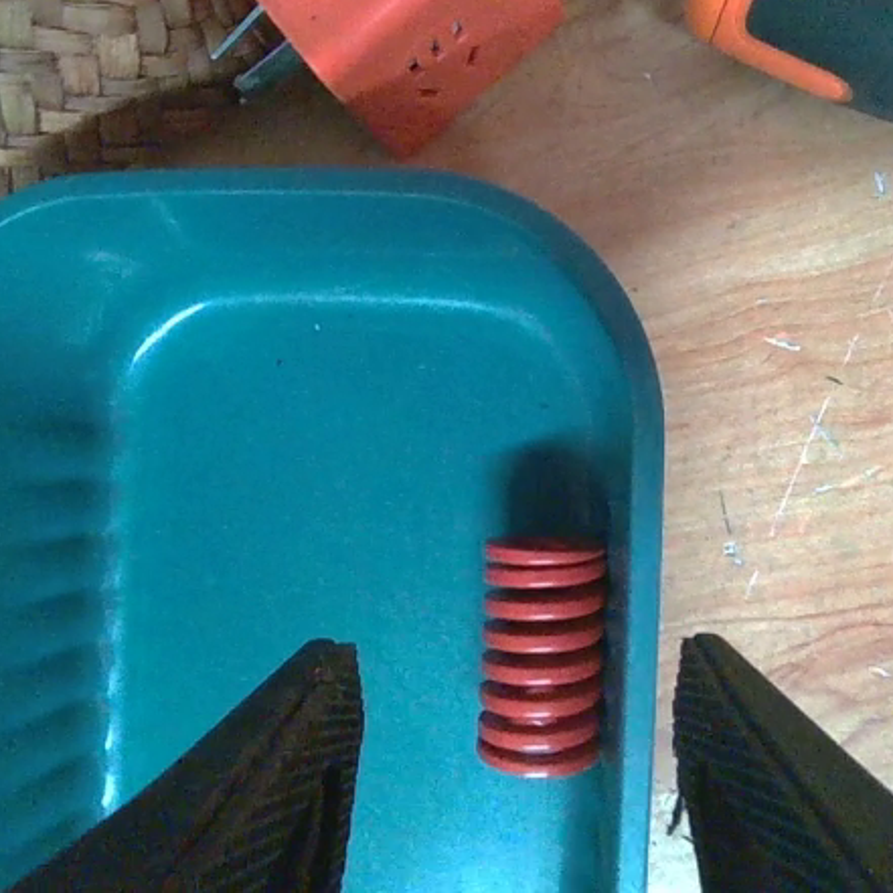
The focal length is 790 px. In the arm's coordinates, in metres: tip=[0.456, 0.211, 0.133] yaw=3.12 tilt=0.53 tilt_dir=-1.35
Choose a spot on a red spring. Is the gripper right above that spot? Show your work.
Red spring: at (543, 661)
Going straight down, the gripper lands at: (579, 564)
Offset right in the image ≈ -0.009 m
Offset up in the image ≈ -0.022 m
Image right, in the arm's axes = (cos(yaw), sin(yaw)) = (cos(3.12), sin(3.12)) = (-1.000, 0.022)
Image up, in the arm's axes = (-sin(yaw), cos(yaw)) = (-0.022, -1.000)
Move = offset right * image right + offset up * image up = -0.009 * (-1.000, 0.022) + (-0.022) * (-0.022, -1.000) = (0.009, 0.022) m
Target = tip + move = (0.456, 0.211) + (0.009, 0.022) = (0.465, 0.233) m
Length of the move = sqrt(0.009^2 + 0.022^2) = 0.024 m
Lined up (within 0.02 m)? 0.024 >= 0.02, so no
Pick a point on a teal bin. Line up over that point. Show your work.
Teal bin: at (209, 422)
Going straight down, the gripper lands at: (579, 564)
Offset right in the image ≈ -0.104 m
Offset up in the image ≈ 0.035 m
Image right, in the arm's axes = (cos(yaw), sin(yaw)) = (cos(3.12), sin(3.12)) = (-1.000, 0.022)
Image up, in the arm's axes = (-sin(yaw), cos(yaw)) = (-0.022, -1.000)
Move = offset right * image right + offset up * image up = -0.104 * (-1.000, 0.022) + 0.035 * (-0.022, -1.000) = (0.103, -0.037) m
Target = tip + move = (0.456, 0.211) + (0.103, -0.037) = (0.559, 0.174) m
Length of the move = sqrt(0.103^2 + (-0.037)^2) = 0.109 m
Lined up before moving (within 0.02 m)? 0.109 >= 0.02, so no
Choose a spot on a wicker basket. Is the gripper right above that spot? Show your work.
Wicker basket: at (7, 84)
Going straight down, the gripper lands at: (579, 564)
Offset right in the image ≈ -0.118 m
Offset up in the image ≈ 0.105 m
Image right, in the arm's axes = (cos(yaw), sin(yaw)) = (cos(3.12), sin(3.12)) = (-1.000, 0.022)
Image up, in the arm's axes = (-sin(yaw), cos(yaw)) = (-0.022, -1.000)
Move = offset right * image right + offset up * image up = -0.118 * (-1.000, 0.022) + 0.105 * (-0.022, -1.000) = (0.116, -0.108) m
Target = tip + move = (0.456, 0.211) + (0.116, -0.108) = (0.572, 0.103) m
Length of the move = sqrt(0.116^2 + (-0.108)^2) = 0.158 m
Lined up (within 0.02 m)? 0.158 >= 0.02, so no
